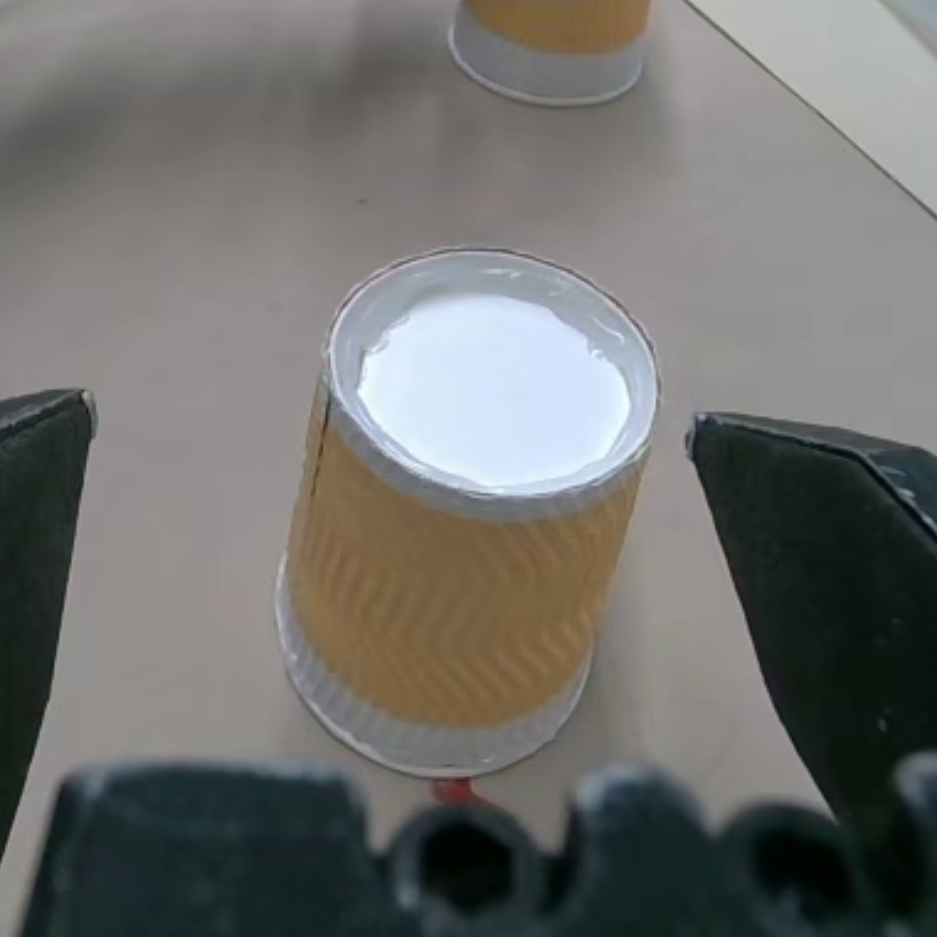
[request] I'm curious how wide the cup is. Round it. Tell me briefly.
[reply] To grasp the cup, the gripper must open about 6 centimetres.
[request] How far does the cup extend at its longest? Round it. Tell me briefly.
[reply] The overall length of the cup works out to 10 centimetres.
[request] please estimate depth for the cup
Round it. Tell me briefly.
[reply] The cup sits 15 centimetres from the camera.
